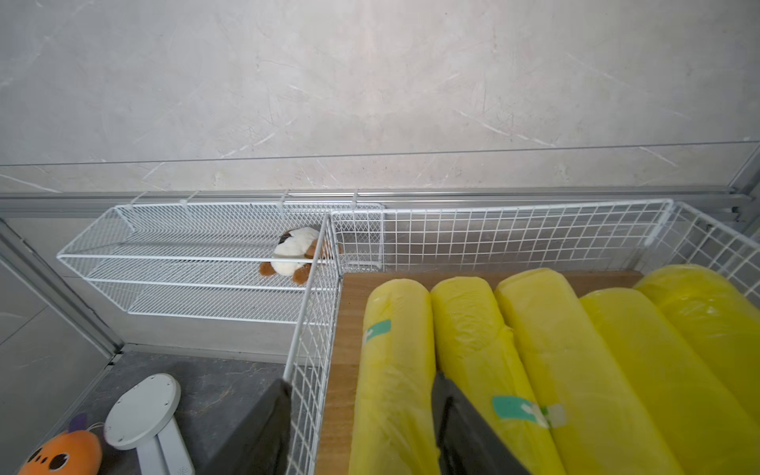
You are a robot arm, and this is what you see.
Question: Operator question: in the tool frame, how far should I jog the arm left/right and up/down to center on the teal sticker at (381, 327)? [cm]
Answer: right 0.9 cm, down 3.8 cm

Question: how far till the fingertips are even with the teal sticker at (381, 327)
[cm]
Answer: about 6.8 cm

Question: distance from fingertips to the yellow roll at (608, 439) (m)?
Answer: about 0.118 m

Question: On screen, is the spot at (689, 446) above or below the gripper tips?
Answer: below

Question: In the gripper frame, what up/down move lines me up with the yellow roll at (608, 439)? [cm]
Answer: down 4.3 cm

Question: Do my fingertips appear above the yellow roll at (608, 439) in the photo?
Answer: yes

